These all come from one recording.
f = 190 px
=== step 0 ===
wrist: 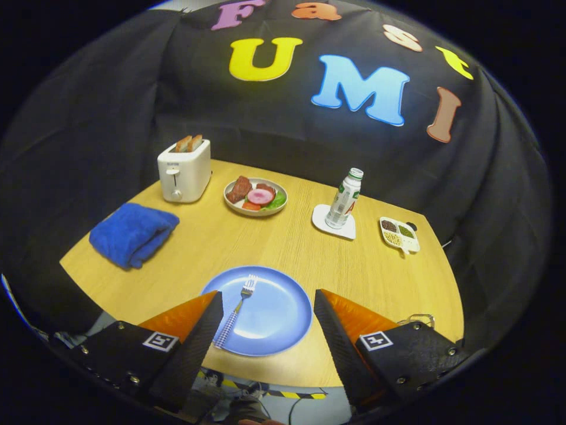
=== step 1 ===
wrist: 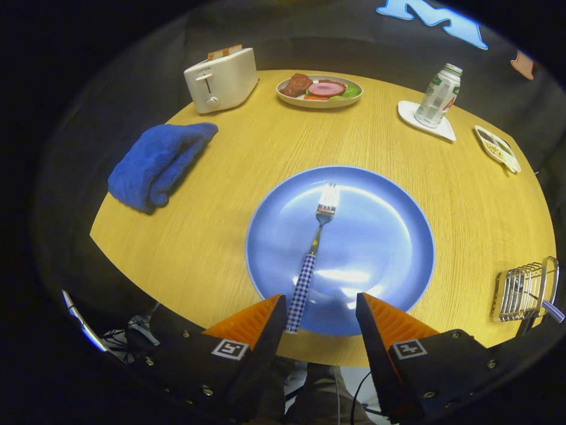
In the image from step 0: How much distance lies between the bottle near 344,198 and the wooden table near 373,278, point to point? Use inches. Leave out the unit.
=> 9.3
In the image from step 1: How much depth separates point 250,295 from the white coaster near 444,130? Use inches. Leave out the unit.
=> 2.8
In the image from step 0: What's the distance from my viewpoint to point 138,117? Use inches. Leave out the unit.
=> 21.3
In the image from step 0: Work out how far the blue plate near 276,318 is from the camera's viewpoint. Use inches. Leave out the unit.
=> 11.0
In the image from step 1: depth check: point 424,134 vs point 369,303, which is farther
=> point 424,134
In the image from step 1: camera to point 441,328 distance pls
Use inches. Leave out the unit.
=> 4.7
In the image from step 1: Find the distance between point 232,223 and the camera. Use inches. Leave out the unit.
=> 9.2
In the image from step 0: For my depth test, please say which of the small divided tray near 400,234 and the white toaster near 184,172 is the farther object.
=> small divided tray
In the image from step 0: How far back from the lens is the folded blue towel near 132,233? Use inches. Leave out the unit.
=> 11.4
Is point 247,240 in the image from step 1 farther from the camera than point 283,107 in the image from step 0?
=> No
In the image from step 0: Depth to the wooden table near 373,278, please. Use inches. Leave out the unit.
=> 15.4
